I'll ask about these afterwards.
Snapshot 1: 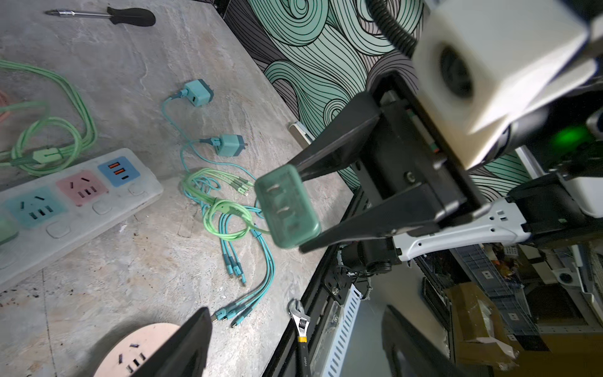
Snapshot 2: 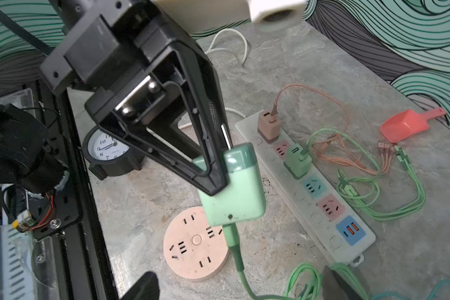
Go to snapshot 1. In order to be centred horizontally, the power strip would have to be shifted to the right.
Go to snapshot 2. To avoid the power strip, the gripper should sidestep left.
